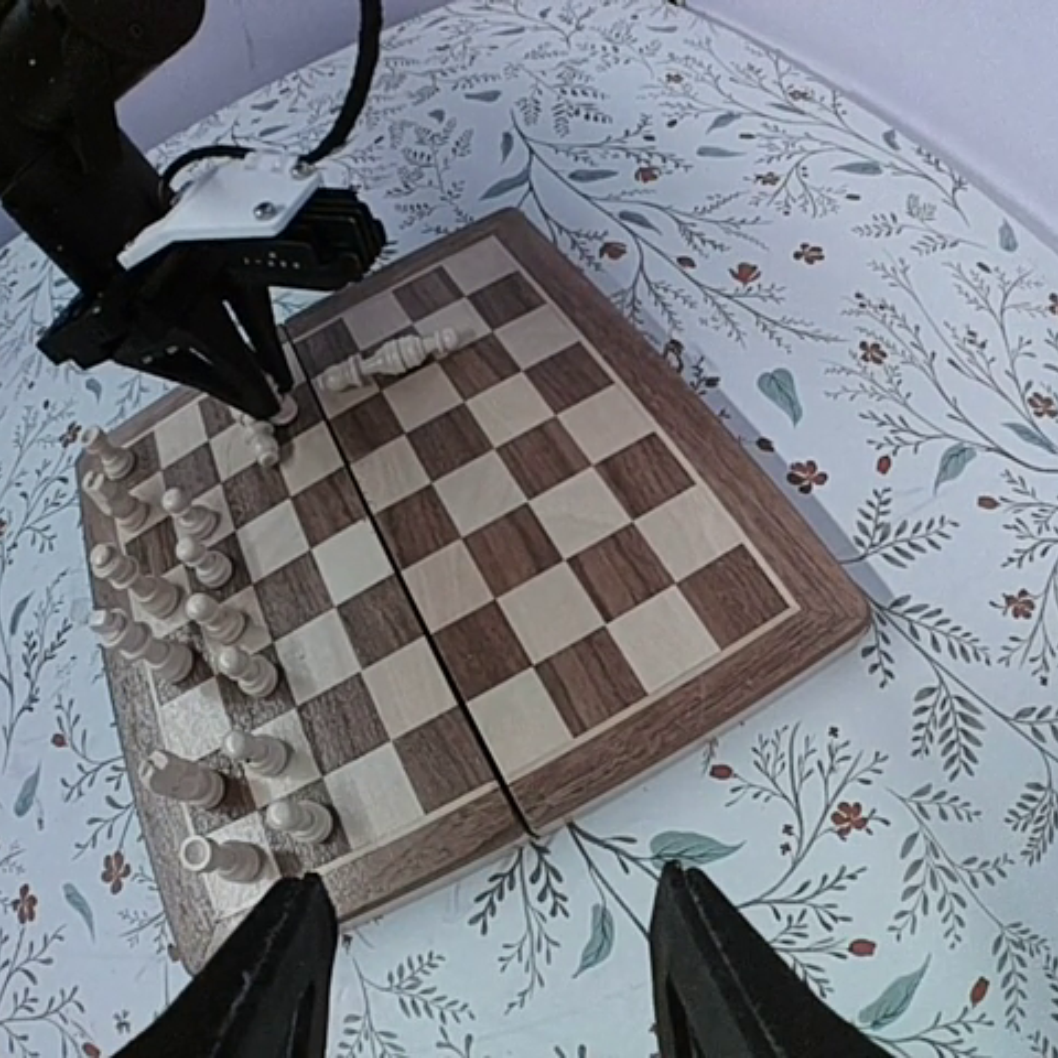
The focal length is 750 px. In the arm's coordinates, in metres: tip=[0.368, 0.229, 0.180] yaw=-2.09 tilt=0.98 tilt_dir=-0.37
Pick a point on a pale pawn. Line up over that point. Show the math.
Pale pawn: at (117, 461)
Spot straight below the gripper: (593, 911)
Offset right in the image ~ -0.223 m
Offset up in the image ~ 0.210 m
Image right, in the arm's axes = (cos(yaw), sin(yaw)) = (cos(-2.09), sin(-2.09)) = (-0.496, -0.868)
Image up, in the arm's axes = (-sin(yaw), cos(yaw)) = (0.868, -0.496)
Move = offset right * image right + offset up * image up = -0.223 * (-0.496, -0.868) + 0.210 * (0.868, -0.496) = (0.293, 0.089) m
Target = tip + move = (0.368, 0.229) + (0.293, 0.089) = (0.661, 0.318) m
Length of the move = sqrt(0.293**2 + 0.089**2) = 0.306 m
Lined up before moving (within 0.02 m)? 0.306 >= 0.02, so no
